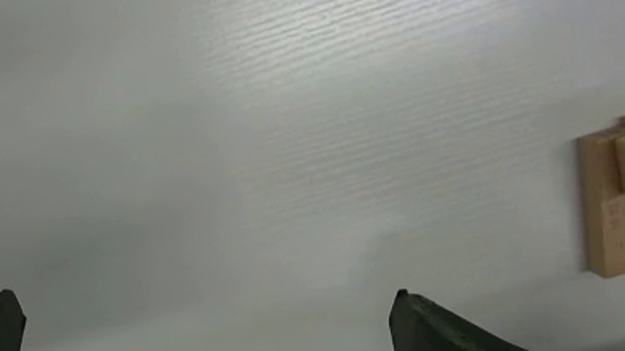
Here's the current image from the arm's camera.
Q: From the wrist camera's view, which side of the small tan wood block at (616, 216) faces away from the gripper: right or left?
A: right
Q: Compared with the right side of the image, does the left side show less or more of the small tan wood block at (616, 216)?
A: less
